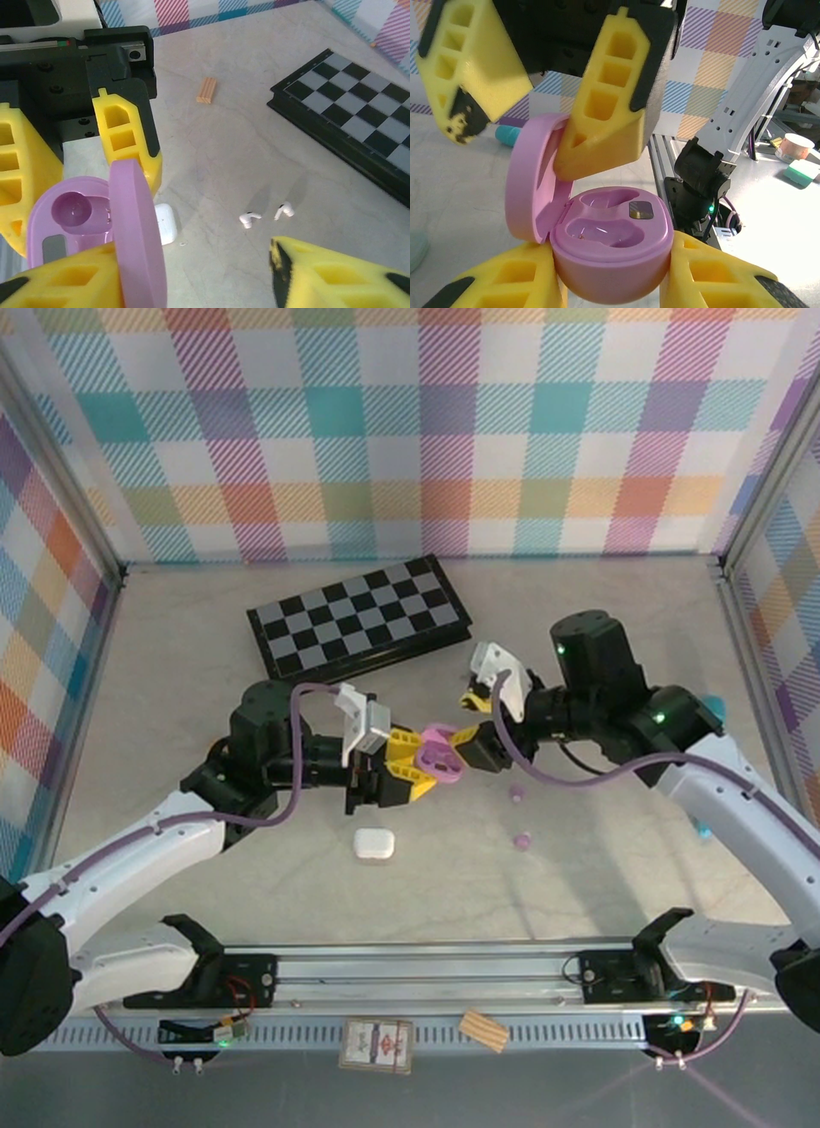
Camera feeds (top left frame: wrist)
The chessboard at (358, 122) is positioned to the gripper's right.
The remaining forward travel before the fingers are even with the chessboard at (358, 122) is 32.9 cm.
